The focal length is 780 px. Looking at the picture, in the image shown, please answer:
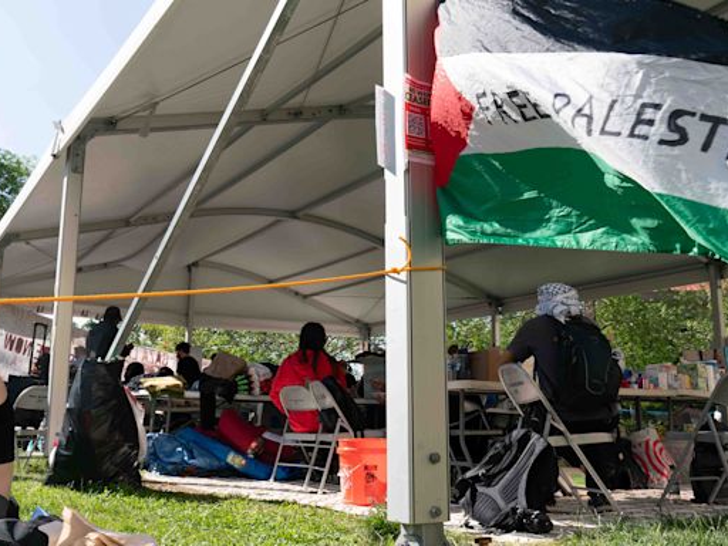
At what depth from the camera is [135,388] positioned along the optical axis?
7552mm

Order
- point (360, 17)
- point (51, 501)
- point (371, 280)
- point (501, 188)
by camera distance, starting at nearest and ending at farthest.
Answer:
point (501, 188) < point (51, 501) < point (360, 17) < point (371, 280)

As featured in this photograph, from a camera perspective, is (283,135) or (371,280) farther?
(371,280)

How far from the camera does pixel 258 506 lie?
185 inches

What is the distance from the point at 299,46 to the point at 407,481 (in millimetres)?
4075

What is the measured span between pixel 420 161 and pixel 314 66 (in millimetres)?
3734

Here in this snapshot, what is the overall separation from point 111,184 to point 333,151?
241 cm

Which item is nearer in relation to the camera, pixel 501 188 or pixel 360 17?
pixel 501 188

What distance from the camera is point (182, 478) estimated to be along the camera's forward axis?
6.73 meters

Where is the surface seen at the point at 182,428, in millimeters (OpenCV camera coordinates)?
(-1699, 1460, 7346)

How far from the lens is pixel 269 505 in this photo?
15.7ft

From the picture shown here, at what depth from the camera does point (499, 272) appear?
1146 cm

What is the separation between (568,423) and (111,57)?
4.28m

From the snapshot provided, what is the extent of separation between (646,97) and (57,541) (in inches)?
88.0

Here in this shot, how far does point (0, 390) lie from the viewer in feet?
8.26

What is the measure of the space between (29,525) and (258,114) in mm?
5589

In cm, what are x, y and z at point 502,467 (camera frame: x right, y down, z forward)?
(72, 101, 401)

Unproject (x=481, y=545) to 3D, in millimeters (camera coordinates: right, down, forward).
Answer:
(479, 1111, 3162)

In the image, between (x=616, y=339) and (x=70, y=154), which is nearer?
(x=70, y=154)

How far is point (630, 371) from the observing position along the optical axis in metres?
6.83

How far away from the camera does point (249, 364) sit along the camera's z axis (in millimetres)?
7490

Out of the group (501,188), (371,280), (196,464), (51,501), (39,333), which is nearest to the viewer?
(501,188)

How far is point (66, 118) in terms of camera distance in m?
6.89
